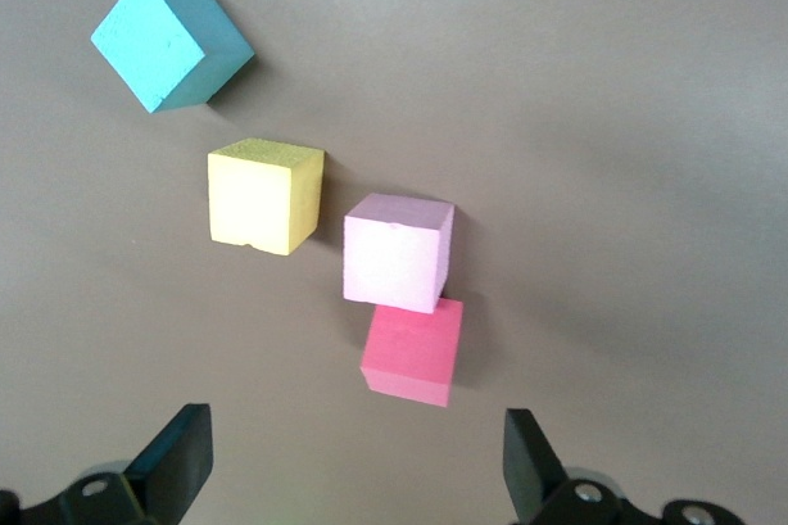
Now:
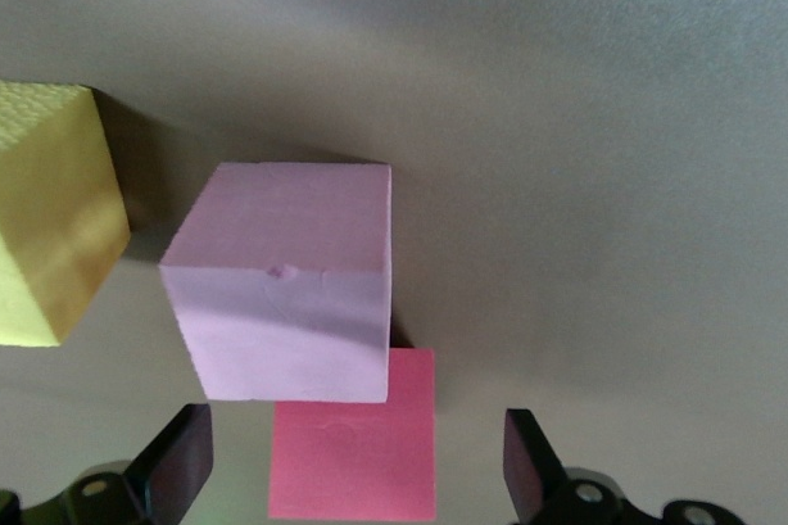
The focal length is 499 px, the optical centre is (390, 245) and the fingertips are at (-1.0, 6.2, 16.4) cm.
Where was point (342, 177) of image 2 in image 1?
[429, 204]
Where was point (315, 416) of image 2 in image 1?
[393, 324]
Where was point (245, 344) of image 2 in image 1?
[370, 265]
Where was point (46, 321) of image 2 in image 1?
[288, 239]
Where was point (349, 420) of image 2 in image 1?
[411, 328]
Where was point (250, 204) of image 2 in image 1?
[385, 206]
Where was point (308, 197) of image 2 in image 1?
[411, 207]
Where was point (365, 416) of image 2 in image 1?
[420, 327]
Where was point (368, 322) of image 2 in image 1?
[429, 257]
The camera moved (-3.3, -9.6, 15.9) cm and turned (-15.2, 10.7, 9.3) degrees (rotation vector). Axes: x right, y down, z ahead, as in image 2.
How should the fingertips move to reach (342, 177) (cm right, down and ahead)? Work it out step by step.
Same point in image 1: (429, 204)
Lens distortion: small
With the camera's turn undone = (429, 204) rotated by (15.2, -10.7, -9.3) degrees = (316, 66)
Shift in y = 66 - 177 = -111 px
Pixels from centre = 66 - 245 = -179 px
Depth = (focal length * move down - pixels from centre * move ahead) / shift = (499 * (-9.6) - (-179) * 15.9) / (-111) = (-4790.4 - (-2846.1)) / (-111) = -1944.3 / (-111) = 17.5 cm
Right of the camera = (x - centre x) * depth / focal length = (342 - 390) * 17.5 / 499 = -1.7 cm
Down from the camera = (y - centre y) * depth / focal length = (177 - 245) * 17.5 / 499 = -2.4 cm
From the fingertips = (right, down, depth) - fingertips = (-1.7, -2.4, 17.5) - (-1.0, 6.2, 16.4) = (-0.7, -8.6, 1.1) cm
Is that point where the fingertips would close? no
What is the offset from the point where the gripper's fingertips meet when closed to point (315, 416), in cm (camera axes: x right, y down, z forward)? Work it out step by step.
Same point in image 1: (393, 324)
Lens distortion: small
With the camera's turn undone = (393, 324) rotated by (15.2, -10.7, -9.3) degrees = (301, 197)
Shift in y = 197 - 416 = -219 px
Pixels from centre = 197 - 245 = -48 px
Depth = (focal length * move down - pixels from centre * move ahead) / shift = (499 * (-9.6) - (-48) * 15.9) / (-219) = (-4790.4 - (-763.2)) / (-219) = -4027.2 / (-219) = 18.4 cm
Right of the camera = (x - centre x) * depth / focal length = (315 - 390) * 18.4 / 499 = -2.8 cm
Down from the camera = (y - centre y) * depth / focal length = (416 - 245) * 18.4 / 499 = 6.3 cm
From the fingertips = (right, down, depth) - fingertips = (-2.8, 6.3, 18.4) - (-1.0, 6.2, 16.4) = (-1.8, 0.1, 2.0) cm
Is that point where the fingertips would close? no
